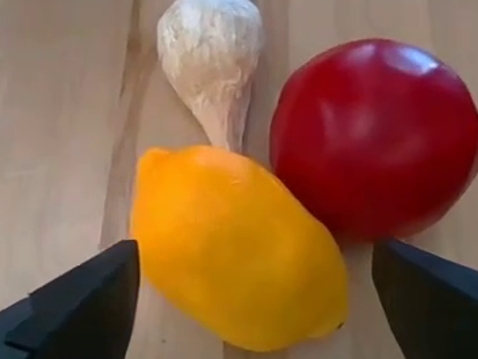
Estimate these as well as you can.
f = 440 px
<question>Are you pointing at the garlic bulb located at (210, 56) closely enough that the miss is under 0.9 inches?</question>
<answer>no</answer>
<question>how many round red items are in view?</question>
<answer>Just one</answer>
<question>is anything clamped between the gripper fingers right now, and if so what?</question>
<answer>Looks like the yellow lemon is between them, not clearly clamped</answer>
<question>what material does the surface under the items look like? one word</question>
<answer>Wood</answer>
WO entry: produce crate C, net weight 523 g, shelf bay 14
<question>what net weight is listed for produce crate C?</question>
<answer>523 g</answer>
